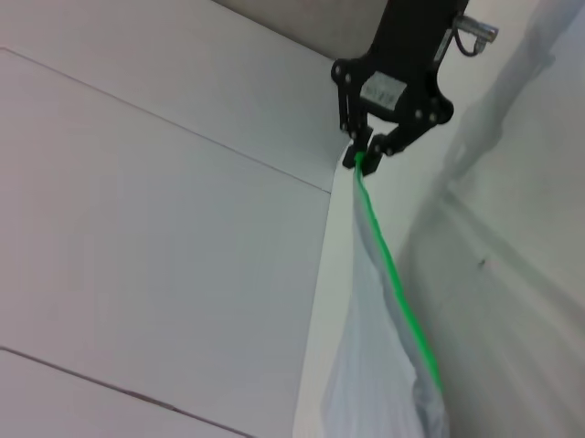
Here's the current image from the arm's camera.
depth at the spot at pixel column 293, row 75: 102.7 cm
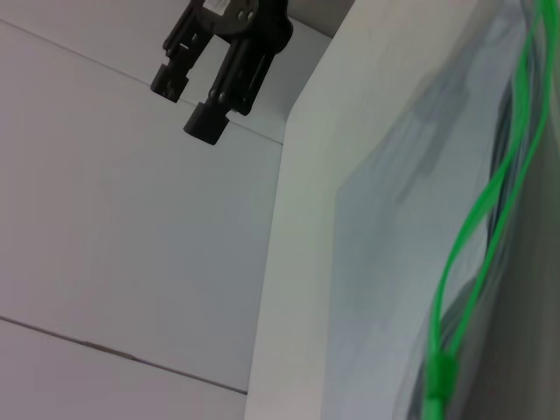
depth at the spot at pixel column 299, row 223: 59.9 cm
